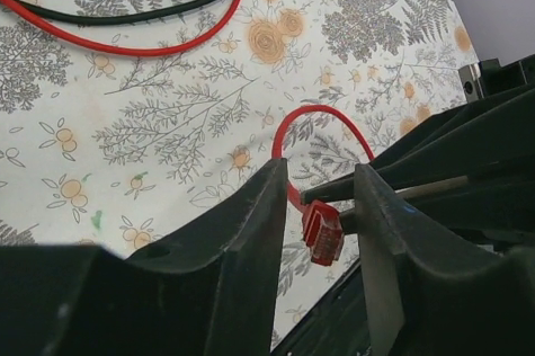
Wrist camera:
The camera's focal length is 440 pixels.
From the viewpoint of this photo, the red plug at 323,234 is 5.9 inches away.
